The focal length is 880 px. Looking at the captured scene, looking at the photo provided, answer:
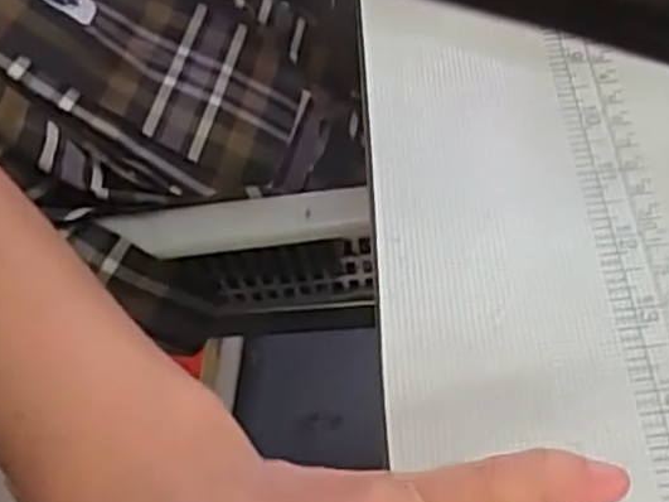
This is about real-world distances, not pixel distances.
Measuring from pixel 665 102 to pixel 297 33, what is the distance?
352mm

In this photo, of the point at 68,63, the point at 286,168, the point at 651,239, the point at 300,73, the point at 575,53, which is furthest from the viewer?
the point at 300,73

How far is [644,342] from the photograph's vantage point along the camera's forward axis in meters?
0.24

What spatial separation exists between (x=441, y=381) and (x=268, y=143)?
310 millimetres

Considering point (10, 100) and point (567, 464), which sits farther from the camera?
point (10, 100)

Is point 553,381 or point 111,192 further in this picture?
point 111,192

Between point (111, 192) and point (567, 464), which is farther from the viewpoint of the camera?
point (111, 192)

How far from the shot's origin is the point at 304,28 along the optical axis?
0.60 m

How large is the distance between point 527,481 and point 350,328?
38.3 centimetres

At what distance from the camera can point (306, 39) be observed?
0.60 metres

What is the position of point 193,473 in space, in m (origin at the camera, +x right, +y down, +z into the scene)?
(-0.032, 0.051, 0.212)

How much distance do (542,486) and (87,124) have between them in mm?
347

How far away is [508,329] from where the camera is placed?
246 millimetres

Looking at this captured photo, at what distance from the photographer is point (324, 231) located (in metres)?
0.42

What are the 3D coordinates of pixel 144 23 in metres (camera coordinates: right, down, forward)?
(-0.112, -0.136, 0.531)

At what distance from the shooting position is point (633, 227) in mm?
262

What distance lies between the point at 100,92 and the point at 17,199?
204 mm

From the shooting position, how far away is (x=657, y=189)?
270 millimetres

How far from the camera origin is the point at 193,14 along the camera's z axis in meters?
0.54

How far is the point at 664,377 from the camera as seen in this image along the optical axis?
232 mm

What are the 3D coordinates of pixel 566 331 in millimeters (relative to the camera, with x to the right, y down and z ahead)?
(65, 23, 244)

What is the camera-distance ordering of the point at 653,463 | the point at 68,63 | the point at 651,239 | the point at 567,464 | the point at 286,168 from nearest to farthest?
1. the point at 567,464
2. the point at 653,463
3. the point at 651,239
4. the point at 68,63
5. the point at 286,168

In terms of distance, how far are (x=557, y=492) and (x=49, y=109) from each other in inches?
13.82
